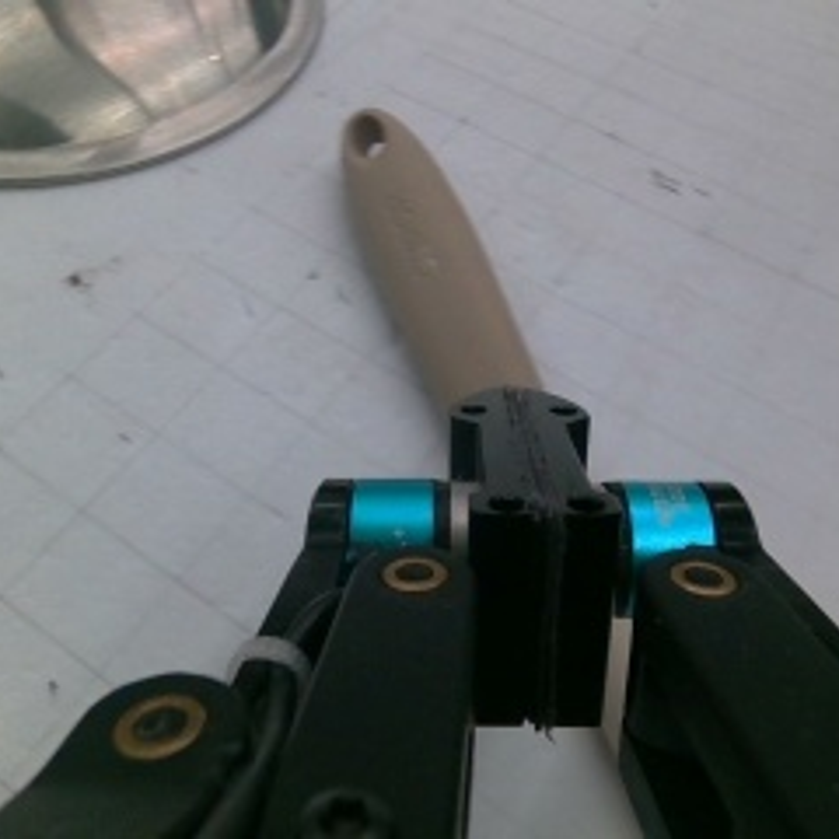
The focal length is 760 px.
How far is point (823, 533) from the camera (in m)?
0.15
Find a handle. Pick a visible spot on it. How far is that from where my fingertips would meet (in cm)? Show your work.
Where the fingertips would meet: at (501, 469), depth ≈ 11.4 cm
Handle: at (438, 291), depth ≈ 15.8 cm
Forward = object depth - fingertip depth = 15.8 - 11.4 = 4.4 cm
Right of the fingertips ≈ -0.9 cm
Down from the fingertips ≈ -3.4 cm
Straight-line distance = √(forward² + right² + down²) = √(4.4² + (-0.9)² + (-3.4)²) = 5.6 cm
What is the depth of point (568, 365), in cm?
16.7
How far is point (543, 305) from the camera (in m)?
0.17
